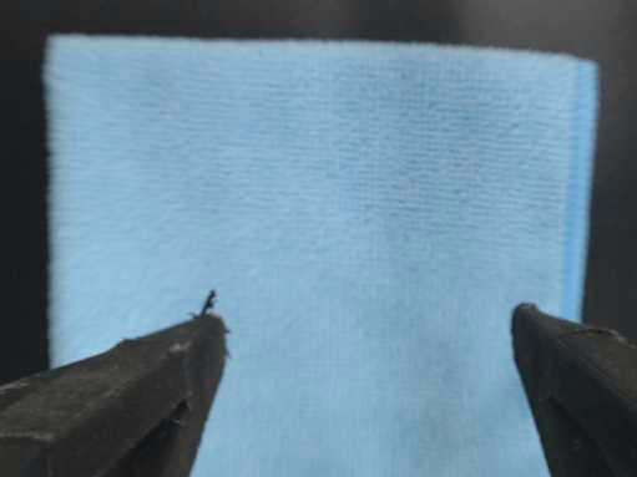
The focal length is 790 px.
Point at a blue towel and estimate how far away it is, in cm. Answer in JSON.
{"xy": [363, 187], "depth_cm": 22.1}
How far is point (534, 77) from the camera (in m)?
0.218
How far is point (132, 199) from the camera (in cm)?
22.3
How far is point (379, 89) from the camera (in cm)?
21.9
